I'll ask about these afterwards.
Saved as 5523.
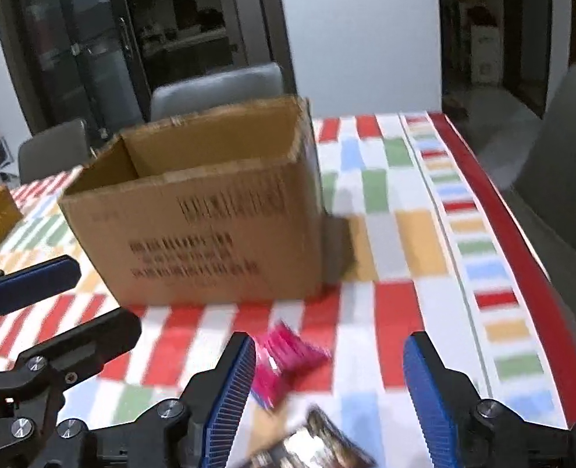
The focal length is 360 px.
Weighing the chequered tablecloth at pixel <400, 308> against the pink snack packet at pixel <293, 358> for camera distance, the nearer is the pink snack packet.
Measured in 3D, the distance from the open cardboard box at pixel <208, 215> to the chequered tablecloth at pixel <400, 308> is 186 mm.
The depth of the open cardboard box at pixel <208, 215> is 276 mm.
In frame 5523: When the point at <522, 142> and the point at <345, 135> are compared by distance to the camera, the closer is the point at <345, 135>.
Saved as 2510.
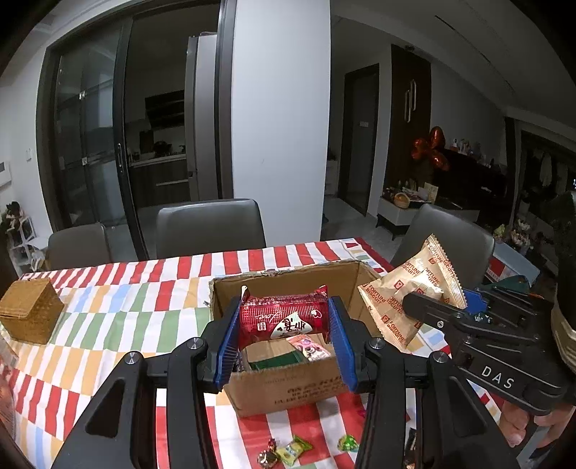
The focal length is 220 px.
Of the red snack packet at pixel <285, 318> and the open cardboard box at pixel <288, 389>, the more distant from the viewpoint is the open cardboard box.
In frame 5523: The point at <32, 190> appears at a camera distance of 817 mm.
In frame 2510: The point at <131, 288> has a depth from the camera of 471 mm.
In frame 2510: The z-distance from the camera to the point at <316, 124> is 1218 mm.
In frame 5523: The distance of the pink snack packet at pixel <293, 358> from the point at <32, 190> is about 937 mm.
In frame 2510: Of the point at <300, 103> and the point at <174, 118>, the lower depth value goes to the point at <300, 103>.
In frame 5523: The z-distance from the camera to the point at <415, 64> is 1256 mm.
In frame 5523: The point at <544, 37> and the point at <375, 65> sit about 2051 mm from each other.
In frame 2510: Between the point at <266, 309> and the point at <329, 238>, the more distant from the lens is the point at <329, 238>.
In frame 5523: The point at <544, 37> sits 2013 mm from the camera.
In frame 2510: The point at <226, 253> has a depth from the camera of 629 mm.
